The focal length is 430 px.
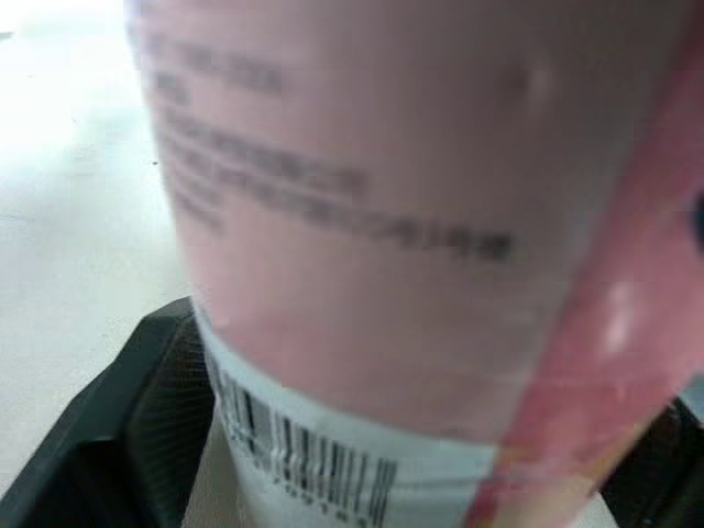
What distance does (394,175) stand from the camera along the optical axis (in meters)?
0.061

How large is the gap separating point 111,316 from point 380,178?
0.083 meters

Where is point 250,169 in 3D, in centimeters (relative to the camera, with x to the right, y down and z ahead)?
(-1.6, -1.5, 6.8)

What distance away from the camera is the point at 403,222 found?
0.205ft

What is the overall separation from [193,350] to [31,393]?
0.167ft

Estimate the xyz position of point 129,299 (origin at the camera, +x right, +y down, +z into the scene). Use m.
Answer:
(-0.059, 0.010, 0.112)

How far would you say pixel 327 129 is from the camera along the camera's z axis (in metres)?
0.062

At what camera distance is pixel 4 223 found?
13.2cm

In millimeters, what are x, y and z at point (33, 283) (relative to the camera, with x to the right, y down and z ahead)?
(-86, 6, 114)

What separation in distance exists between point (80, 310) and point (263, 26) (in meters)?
0.090

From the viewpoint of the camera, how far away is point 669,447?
0.200 feet

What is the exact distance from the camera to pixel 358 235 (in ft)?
0.207

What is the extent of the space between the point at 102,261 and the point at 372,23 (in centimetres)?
10.6

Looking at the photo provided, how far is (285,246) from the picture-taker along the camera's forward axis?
6.7cm

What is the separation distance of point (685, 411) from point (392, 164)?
0.055 meters

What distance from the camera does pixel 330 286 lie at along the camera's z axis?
0.063 m

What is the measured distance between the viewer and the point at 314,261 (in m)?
0.064

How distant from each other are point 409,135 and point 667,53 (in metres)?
0.029
